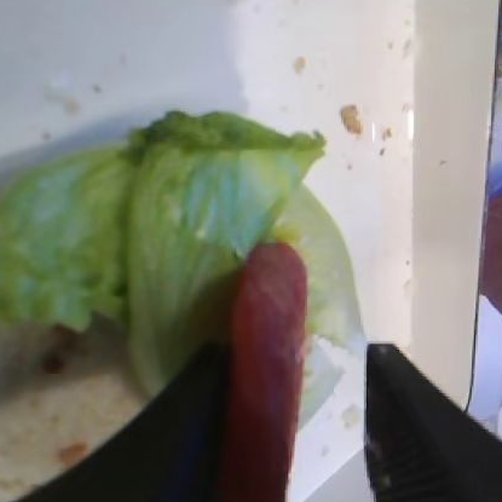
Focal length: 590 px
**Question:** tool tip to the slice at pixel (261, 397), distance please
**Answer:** 2.0 centimeters

